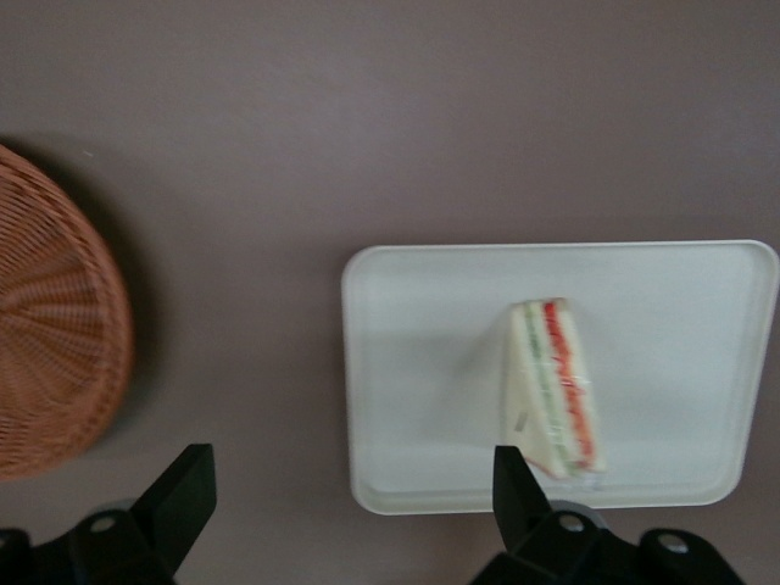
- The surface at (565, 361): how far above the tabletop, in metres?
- 0.049 meters
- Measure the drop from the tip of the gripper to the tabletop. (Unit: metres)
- 0.255 meters
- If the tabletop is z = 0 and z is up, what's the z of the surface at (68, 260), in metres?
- 0.015 meters
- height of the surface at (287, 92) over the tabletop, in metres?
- 0.000 meters
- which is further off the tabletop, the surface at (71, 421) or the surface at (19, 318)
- the surface at (71, 421)
